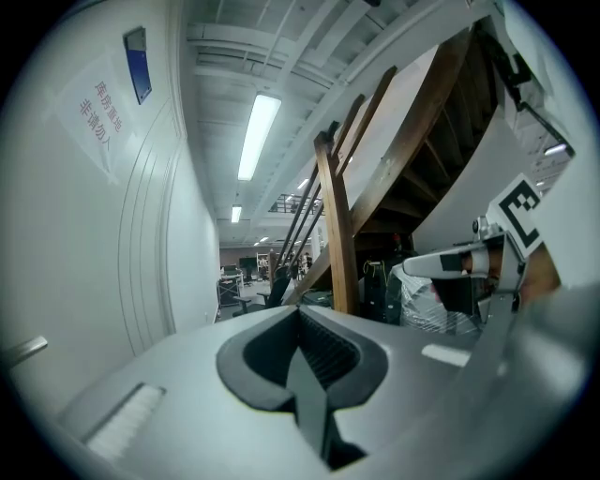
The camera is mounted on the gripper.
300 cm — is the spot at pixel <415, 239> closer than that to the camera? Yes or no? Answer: Yes
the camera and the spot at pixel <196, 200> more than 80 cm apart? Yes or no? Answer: Yes
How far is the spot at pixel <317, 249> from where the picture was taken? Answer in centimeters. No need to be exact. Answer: Approximately 434 cm
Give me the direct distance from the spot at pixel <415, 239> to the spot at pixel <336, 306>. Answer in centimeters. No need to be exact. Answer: Approximately 149 cm
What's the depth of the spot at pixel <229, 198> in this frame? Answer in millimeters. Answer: Approximately 2686 mm
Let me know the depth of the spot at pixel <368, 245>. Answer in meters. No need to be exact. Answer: Approximately 1.38 m
